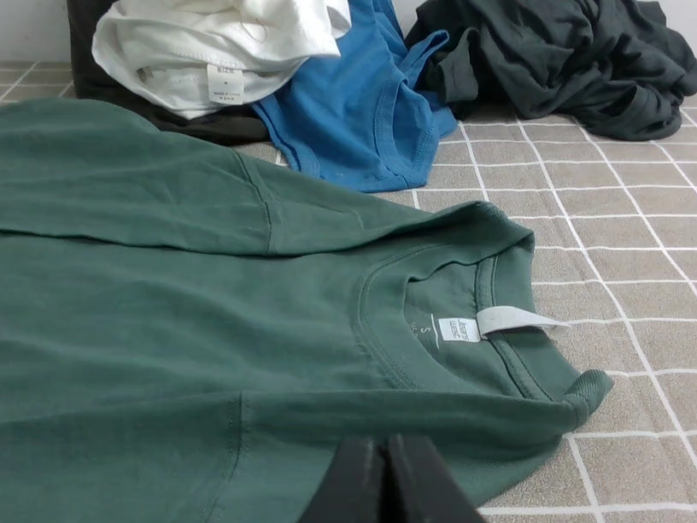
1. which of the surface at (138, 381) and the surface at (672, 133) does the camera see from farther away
The surface at (672, 133)
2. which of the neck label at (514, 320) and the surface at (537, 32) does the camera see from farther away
The surface at (537, 32)
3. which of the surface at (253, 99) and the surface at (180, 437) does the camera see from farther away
The surface at (253, 99)
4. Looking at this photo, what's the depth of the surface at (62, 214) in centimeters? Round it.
44 centimetres
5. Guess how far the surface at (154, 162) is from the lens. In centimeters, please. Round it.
49 centimetres
